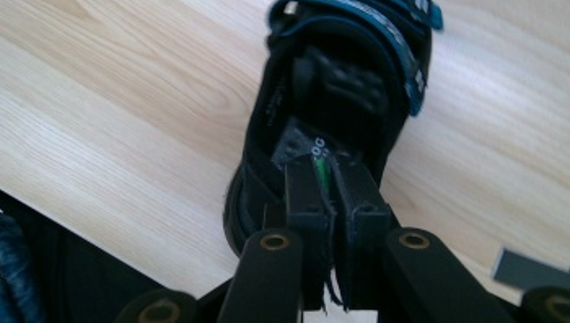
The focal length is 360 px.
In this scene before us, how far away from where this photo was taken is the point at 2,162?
22.6cm

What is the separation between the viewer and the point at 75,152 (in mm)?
224

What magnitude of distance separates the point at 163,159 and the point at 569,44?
262 mm

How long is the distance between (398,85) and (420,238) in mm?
85

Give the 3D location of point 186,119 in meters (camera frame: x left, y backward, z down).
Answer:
(0.061, -0.221, -0.026)

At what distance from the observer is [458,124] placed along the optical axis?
21.6cm

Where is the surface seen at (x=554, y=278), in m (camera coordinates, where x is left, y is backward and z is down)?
(-0.164, -0.211, 0.071)

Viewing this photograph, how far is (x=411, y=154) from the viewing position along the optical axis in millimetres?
216

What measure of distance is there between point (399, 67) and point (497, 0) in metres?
0.129

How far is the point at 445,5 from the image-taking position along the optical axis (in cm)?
21.8

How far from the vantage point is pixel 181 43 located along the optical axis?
0.222 metres

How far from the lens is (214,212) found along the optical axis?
0.220 m

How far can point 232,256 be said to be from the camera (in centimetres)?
21.9

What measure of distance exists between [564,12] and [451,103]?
3.60 inches

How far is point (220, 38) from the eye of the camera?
0.727 feet

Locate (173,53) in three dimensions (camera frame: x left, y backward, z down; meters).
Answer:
(0.070, -0.222, -0.068)

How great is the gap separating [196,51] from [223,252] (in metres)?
0.126

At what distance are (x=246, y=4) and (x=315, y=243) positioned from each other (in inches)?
7.39
